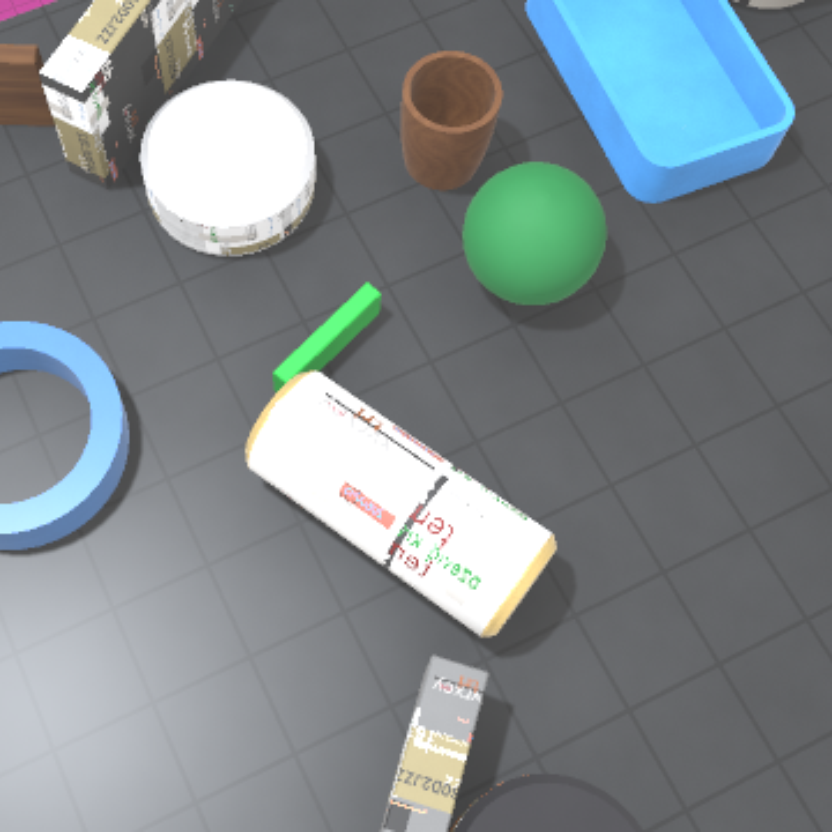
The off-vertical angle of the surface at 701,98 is 90°.
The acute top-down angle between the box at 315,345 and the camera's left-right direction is 49°.
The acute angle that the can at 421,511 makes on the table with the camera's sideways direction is 35°.
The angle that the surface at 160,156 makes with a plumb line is 88°.
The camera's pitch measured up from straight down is 23°.
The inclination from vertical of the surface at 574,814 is 90°.
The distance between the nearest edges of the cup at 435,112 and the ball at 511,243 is 0.7in.
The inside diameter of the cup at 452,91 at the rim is 1.6in.
